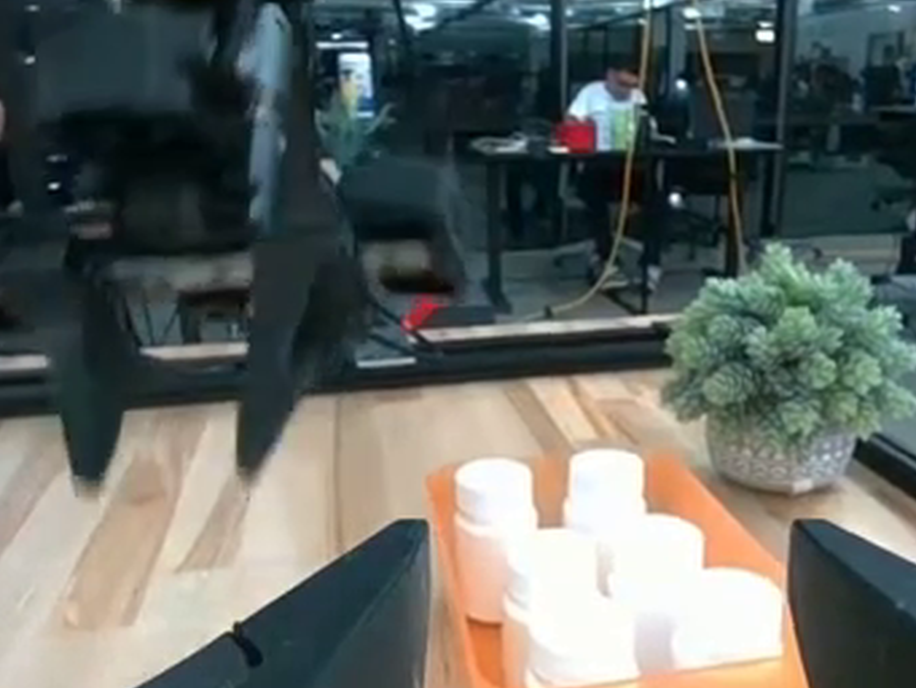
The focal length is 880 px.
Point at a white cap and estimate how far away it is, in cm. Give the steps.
Position in the image: (492, 479)
Edge pixels: (459, 493), (534, 486)
Apparent span = √((534 - 459)² + (493 - 486)²) = 75 px
True span ≈ 3.5 cm
Depth = focal length × true span / apparent span = 880 × 3.5 / 75 = 41.1 cm
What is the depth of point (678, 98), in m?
4.163
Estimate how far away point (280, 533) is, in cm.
51.7
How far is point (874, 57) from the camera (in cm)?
428.9
